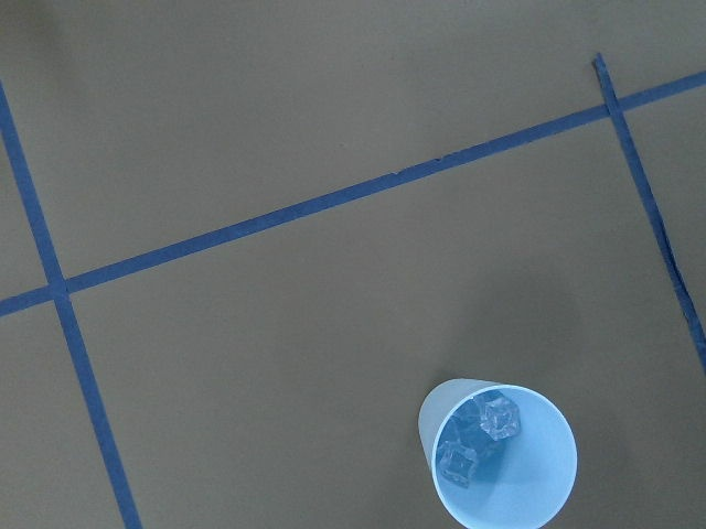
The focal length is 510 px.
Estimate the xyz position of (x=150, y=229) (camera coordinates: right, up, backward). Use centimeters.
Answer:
(-13.5, 2.5, -34.1)

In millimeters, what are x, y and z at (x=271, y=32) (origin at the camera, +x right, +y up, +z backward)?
(-57, 164, -357)

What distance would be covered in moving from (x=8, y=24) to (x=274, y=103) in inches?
7.35

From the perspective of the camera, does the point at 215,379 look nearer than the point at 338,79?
Yes

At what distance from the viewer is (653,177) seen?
1.209ft

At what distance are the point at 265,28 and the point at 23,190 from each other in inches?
7.69

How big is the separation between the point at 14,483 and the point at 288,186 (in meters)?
0.258

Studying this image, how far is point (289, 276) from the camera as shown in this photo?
345 mm

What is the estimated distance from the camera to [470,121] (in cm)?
36.3

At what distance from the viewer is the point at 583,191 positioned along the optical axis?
365 millimetres

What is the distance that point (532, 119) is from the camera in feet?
1.201

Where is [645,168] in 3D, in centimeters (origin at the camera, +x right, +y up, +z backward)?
(21.0, 7.2, -36.9)

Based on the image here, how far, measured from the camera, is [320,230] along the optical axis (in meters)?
0.349

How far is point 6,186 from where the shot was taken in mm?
336

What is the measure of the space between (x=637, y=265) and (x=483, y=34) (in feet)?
0.648

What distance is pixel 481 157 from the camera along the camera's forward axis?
14.21 inches

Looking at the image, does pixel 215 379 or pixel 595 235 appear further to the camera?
pixel 595 235

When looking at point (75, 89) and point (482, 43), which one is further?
point (482, 43)

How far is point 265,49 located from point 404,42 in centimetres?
9.8

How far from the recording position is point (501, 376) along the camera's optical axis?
350mm

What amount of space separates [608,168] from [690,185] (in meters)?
0.062
